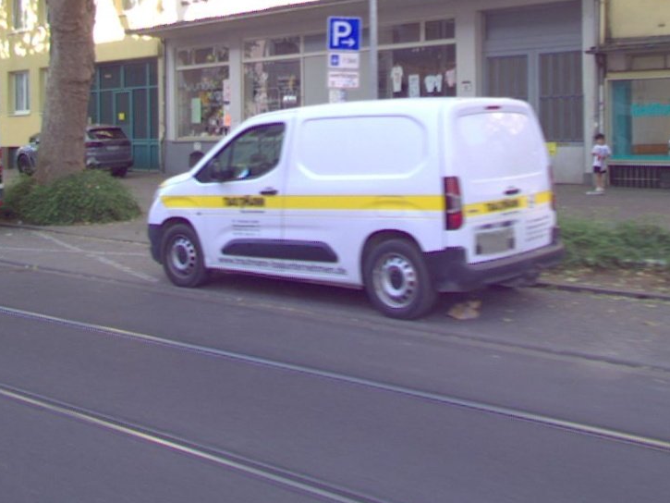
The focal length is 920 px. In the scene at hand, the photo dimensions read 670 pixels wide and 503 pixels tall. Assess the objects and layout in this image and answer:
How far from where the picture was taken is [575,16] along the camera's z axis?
67.3ft

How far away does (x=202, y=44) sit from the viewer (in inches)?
1147

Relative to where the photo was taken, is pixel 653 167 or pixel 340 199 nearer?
pixel 340 199

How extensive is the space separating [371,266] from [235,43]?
2120cm

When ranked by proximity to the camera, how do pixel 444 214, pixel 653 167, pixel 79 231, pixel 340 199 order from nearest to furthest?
pixel 444 214
pixel 340 199
pixel 79 231
pixel 653 167

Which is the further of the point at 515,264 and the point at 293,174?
the point at 293,174

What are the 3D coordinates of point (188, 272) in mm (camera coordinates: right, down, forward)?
(-1482, 195, 9385)

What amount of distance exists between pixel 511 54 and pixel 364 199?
49.4ft

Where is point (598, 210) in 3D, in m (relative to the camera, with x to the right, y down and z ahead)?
(2.96, -0.46, 10.44)

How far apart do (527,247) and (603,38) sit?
13.3 m

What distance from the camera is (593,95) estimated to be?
65.9 ft

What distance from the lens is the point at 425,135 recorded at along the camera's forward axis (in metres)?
7.36

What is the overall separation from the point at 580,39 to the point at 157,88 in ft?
68.1

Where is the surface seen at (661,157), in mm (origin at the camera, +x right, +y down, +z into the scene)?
(7801, -2201, 22076)

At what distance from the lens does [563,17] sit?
2068cm

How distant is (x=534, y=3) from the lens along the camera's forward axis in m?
20.8

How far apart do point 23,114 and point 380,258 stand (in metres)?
32.9

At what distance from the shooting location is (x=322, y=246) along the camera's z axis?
8128mm

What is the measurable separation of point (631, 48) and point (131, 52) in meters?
18.6

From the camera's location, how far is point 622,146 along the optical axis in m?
20.0

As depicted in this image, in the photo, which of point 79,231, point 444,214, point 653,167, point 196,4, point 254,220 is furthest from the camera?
point 196,4

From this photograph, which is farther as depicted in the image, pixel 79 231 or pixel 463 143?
pixel 79 231

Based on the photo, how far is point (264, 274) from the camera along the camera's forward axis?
8.59m
